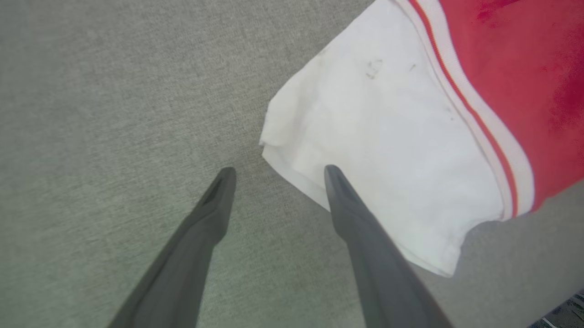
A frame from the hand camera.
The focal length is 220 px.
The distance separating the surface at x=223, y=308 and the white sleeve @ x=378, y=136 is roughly 125mm.
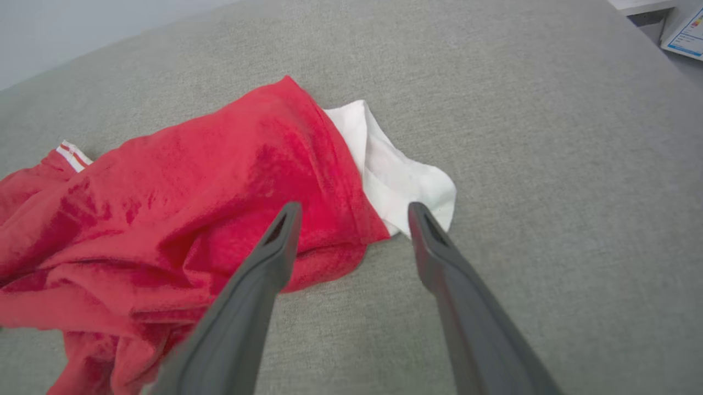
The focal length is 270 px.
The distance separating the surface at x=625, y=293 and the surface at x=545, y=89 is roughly 146mm.
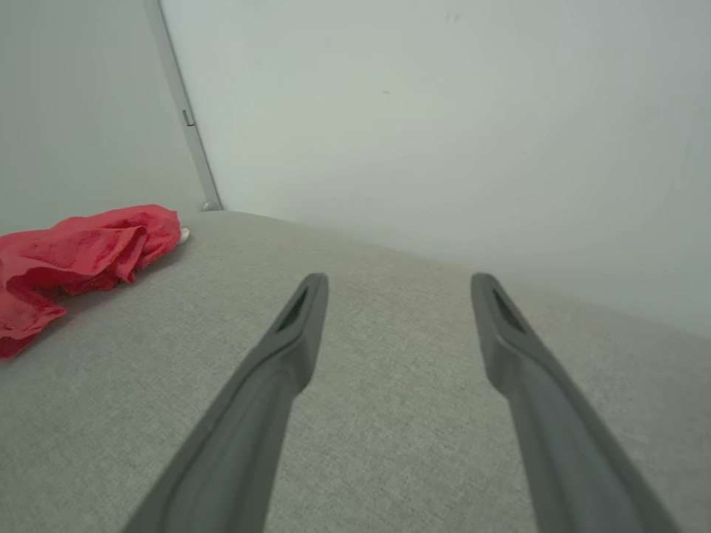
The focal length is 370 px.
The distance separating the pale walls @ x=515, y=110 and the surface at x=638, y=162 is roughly 156mm.
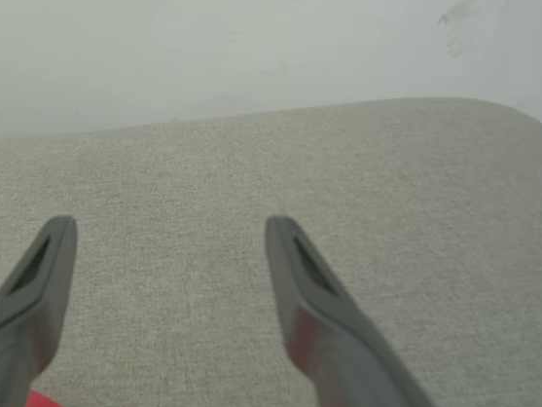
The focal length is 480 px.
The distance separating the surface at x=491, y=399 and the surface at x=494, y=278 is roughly 78mm.
